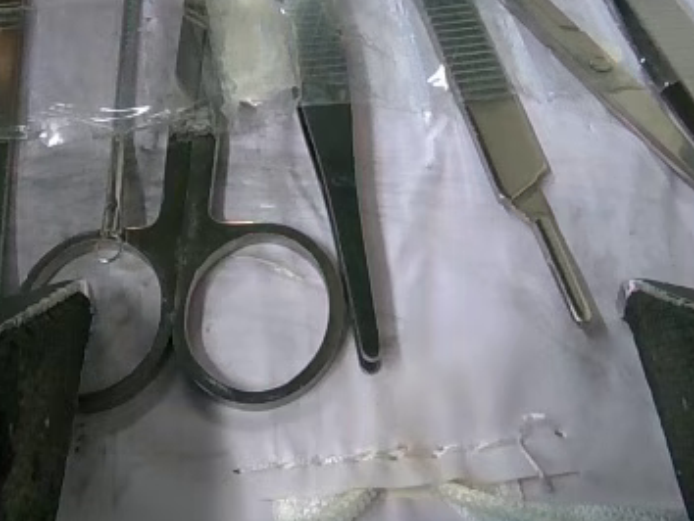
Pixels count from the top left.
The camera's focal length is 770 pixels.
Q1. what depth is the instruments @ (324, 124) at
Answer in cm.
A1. Roughly 11.6 cm.

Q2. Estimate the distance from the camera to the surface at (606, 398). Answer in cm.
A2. Roughly 9.7 cm.

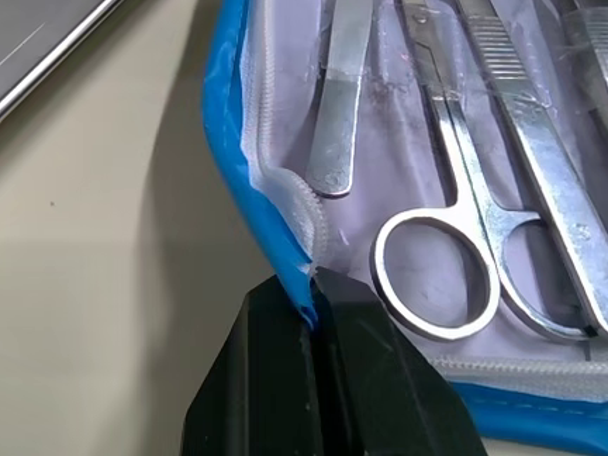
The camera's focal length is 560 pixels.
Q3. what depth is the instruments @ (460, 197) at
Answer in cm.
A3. Roughly 11.1 cm.

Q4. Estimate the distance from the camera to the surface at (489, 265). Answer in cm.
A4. Roughly 10.4 cm.

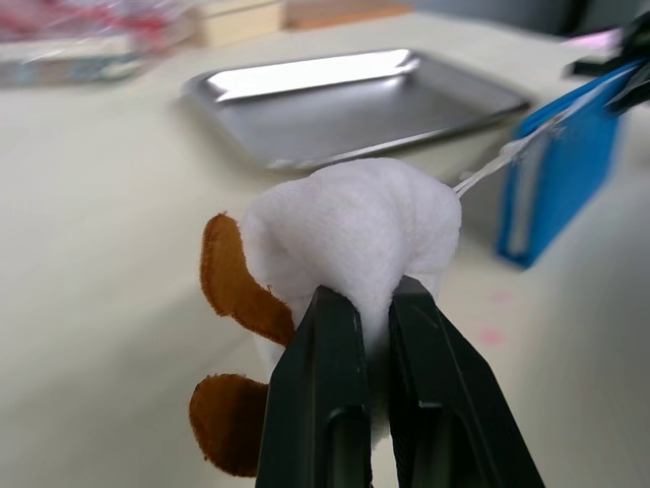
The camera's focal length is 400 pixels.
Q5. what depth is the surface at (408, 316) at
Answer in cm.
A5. Roughly 7.0 cm.

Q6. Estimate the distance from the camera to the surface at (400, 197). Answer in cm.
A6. Roughly 9.1 cm.

